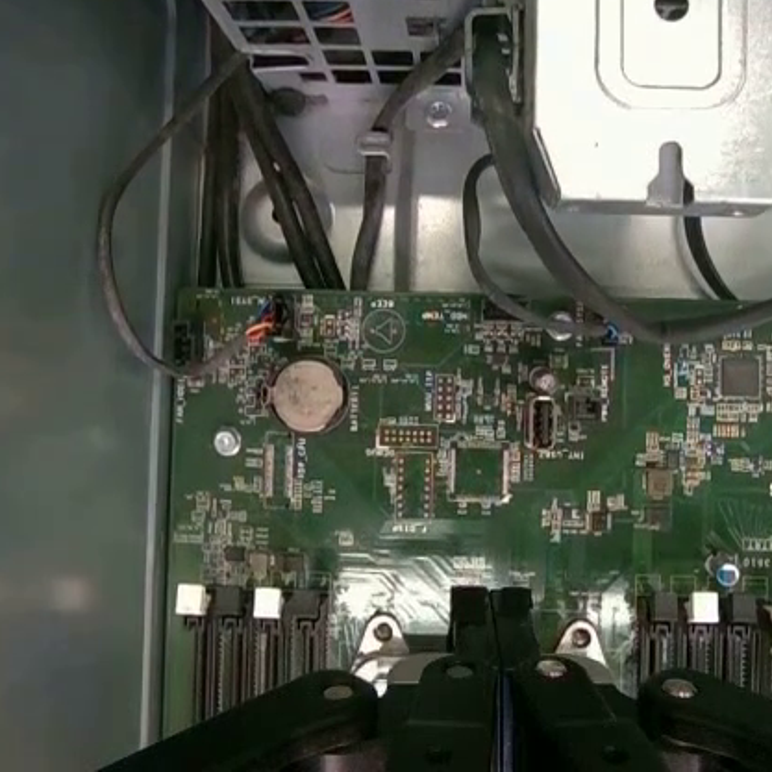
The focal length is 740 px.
**Question:** how wide would u say the coin battery is
**Answer:** 2.0cm.

**Question:** Work out which of the metal drive cage and the coin battery is closer to the camera.
A. the metal drive cage B. the coin battery
**Answer:** A

**Question:** Between the coin battery near x=308, y=393 and the metal drive cage near x=667, y=50, what's the distance?
A. 12.7cm B. 4.1cm C. 2.4cm D. 7.2cm
**Answer:** A

